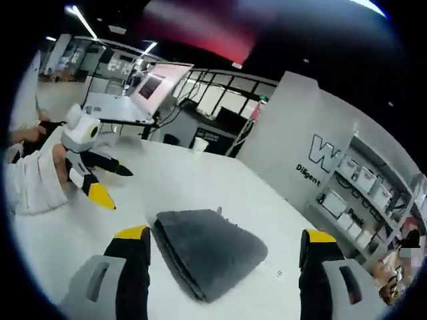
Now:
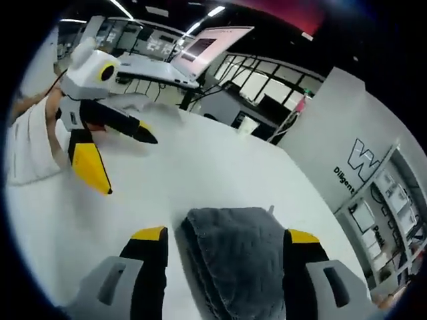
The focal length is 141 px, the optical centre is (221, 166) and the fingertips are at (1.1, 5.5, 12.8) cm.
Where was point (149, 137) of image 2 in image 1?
[127, 172]
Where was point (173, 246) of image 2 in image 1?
[153, 243]
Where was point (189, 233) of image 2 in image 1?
[160, 228]
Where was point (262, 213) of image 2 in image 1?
[211, 212]
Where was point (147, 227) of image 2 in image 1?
[128, 227]
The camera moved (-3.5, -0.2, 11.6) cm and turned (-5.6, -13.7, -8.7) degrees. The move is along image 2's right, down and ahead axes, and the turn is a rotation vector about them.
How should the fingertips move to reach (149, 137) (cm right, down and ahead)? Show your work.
Match in image 1: (127, 172)
Lens distortion: too large to triangulate
Depth ~ 21.6 cm
Right of the camera ~ -12.4 cm
Down from the camera ~ -4.9 cm
Offset = (right, down, depth) - fingertips = (-12.4, -4.9, 21.6) - (1.1, 5.5, 12.8) = (-13.5, -10.4, 8.8) cm
Would the fingertips close on that exact spot? no
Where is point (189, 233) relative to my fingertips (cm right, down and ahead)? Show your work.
Match in image 1: (160, 228)
Lens distortion: too large to triangulate
Depth ~ 15.7 cm
Right of the camera ~ -3.9 cm
Down from the camera ~ 8.3 cm
Offset = (right, down, depth) - fingertips = (-3.9, 8.3, 15.7) - (1.1, 5.5, 12.8) = (-5.0, 2.8, 2.9) cm
Would the fingertips close on that exact spot? no
